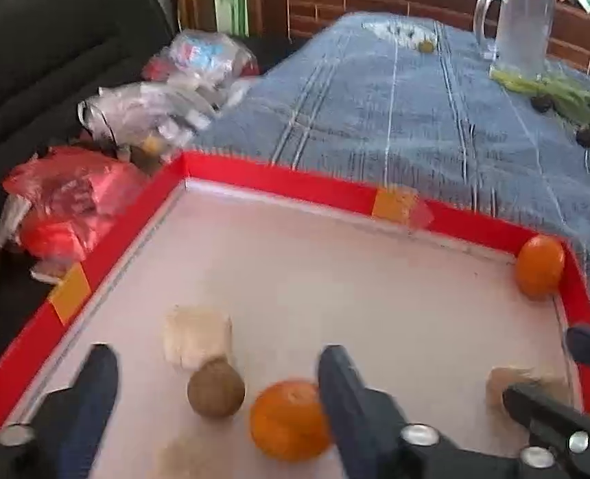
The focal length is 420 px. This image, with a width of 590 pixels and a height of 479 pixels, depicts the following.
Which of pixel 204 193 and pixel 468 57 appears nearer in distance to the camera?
pixel 204 193

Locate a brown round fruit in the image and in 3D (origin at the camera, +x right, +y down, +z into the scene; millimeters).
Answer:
(216,390), at (-27, 54, 144)

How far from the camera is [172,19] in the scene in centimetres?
147.1

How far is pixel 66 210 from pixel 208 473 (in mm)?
579

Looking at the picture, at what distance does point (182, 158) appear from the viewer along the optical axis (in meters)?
0.253

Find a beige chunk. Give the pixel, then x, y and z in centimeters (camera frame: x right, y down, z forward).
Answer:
(199, 338), at (-3.6, 3.9, 15.8)

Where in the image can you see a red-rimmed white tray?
(291, 180)

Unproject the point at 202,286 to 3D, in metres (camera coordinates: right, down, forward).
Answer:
(-0.046, 0.024, 0.207)

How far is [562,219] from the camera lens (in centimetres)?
29.0

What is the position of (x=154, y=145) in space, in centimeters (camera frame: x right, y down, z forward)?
(-26.5, -18.1, 76.6)

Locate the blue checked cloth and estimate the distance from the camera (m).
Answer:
(394, 108), 0.404 m

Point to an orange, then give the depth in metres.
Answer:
(289, 421), 0.131 metres

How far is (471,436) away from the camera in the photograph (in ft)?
0.513

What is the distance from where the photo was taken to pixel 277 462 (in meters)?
0.143

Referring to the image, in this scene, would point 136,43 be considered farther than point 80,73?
Yes

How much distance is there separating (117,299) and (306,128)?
0.224 meters

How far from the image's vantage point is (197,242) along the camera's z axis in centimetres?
23.1

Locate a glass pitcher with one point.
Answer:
(521, 19)

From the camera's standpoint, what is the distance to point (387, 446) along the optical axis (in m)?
0.072

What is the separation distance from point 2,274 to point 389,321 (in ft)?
2.425

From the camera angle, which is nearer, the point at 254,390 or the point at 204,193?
the point at 254,390

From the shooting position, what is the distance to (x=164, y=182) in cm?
24.2

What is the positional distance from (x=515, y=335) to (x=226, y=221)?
0.584 ft
